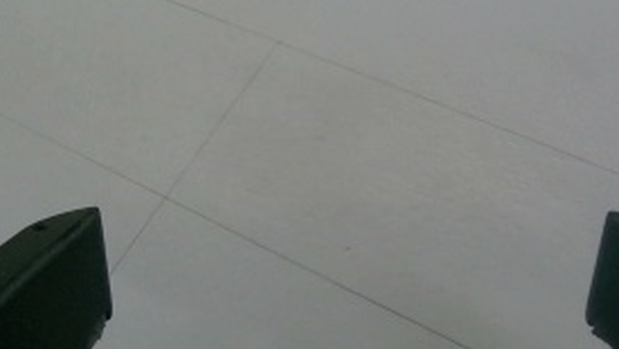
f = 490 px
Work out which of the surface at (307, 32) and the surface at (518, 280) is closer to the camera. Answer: surface at (518, 280)
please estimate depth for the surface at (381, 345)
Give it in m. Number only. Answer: 0.167
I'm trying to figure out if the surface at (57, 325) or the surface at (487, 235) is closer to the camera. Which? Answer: surface at (57, 325)
